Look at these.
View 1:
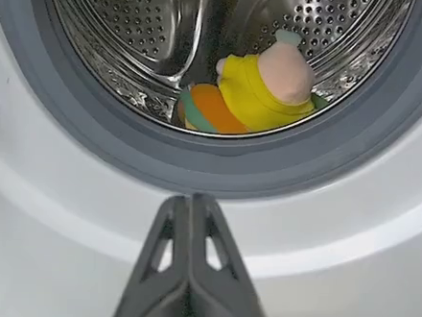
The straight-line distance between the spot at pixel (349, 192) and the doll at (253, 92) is seven inches.
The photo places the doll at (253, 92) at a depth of twenty-one inches.
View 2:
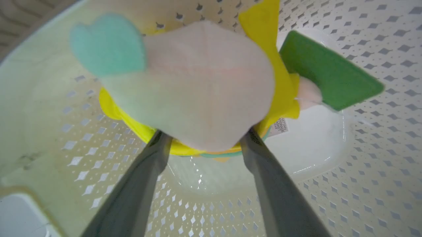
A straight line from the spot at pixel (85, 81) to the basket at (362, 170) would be eleven inches long.
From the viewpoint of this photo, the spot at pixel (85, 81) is five inches away.
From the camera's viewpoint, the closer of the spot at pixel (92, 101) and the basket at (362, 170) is the spot at pixel (92, 101).
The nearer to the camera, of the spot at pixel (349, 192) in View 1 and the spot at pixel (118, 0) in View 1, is the spot at pixel (349, 192) in View 1.
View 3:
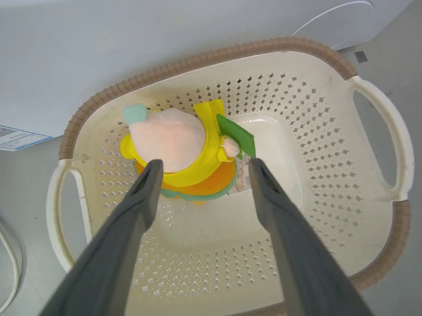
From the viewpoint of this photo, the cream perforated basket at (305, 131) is eleven inches away.
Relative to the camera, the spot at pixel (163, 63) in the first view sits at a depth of twenty-eight inches.
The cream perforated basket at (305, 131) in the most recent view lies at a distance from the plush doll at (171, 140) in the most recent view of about seven inches.
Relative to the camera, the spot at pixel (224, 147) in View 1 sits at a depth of eighteen inches.
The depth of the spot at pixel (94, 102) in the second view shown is five inches.
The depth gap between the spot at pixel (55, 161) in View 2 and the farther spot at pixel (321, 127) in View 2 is three inches.
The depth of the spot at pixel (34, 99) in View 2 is four inches.
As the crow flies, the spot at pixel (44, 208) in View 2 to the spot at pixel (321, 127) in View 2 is eleven inches.
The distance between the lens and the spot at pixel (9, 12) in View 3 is five inches.
